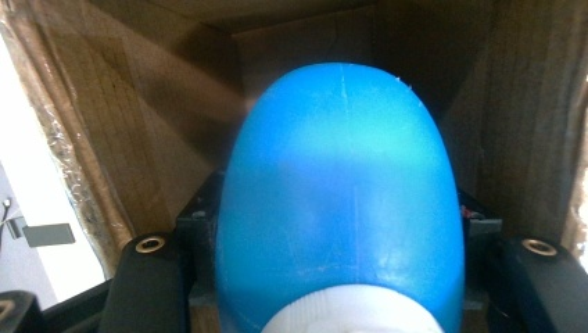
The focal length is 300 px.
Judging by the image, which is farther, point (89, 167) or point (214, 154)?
point (214, 154)

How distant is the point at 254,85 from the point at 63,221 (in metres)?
0.22

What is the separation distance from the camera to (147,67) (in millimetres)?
91

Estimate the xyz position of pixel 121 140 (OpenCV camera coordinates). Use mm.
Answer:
(-45, -7, 77)

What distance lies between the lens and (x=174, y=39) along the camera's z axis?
110 mm

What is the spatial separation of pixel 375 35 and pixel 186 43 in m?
0.12

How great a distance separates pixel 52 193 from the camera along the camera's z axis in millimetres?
268

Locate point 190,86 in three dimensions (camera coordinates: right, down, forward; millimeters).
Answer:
(-42, -33, 121)

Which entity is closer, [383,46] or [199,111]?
[199,111]

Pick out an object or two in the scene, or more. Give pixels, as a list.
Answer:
- rounded blue bottle [340,193]

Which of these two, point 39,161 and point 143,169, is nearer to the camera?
point 143,169

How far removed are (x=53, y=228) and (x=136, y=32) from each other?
0.916ft

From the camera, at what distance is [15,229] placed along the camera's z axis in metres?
0.30

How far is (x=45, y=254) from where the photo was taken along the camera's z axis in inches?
11.36

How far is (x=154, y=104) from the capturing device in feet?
0.31

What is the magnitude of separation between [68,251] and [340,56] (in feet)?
0.99

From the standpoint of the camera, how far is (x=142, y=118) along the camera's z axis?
0.285ft

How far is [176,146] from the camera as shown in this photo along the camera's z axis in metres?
0.10
